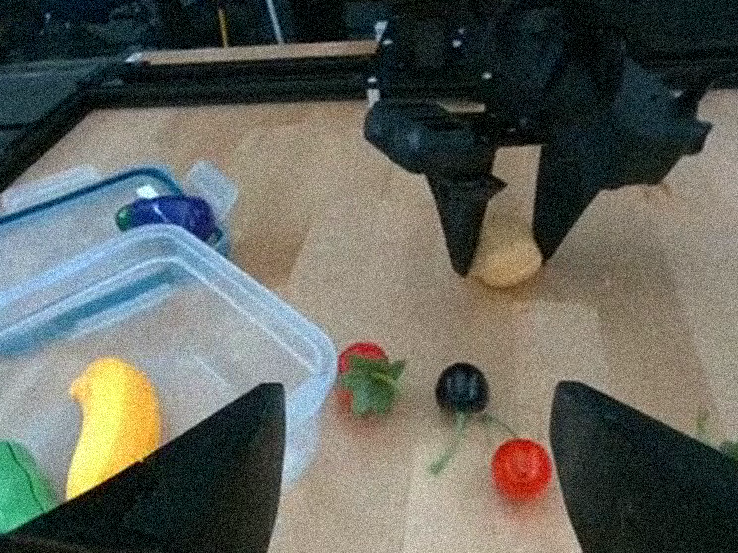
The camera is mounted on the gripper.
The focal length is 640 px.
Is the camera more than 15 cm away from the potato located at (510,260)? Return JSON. {"answer": true}
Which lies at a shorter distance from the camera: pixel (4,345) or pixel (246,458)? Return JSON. {"answer": "pixel (246,458)"}
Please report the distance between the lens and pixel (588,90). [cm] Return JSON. {"answer_cm": 30.1}
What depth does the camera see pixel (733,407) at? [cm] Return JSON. {"answer_cm": 30.1}
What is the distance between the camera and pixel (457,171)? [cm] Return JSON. {"answer_cm": 31.8}
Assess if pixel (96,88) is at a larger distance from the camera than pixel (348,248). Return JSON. {"answer": true}
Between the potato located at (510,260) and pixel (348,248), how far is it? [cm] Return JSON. {"answer_cm": 11.7}
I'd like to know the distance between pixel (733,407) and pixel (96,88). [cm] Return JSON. {"answer_cm": 65.7}
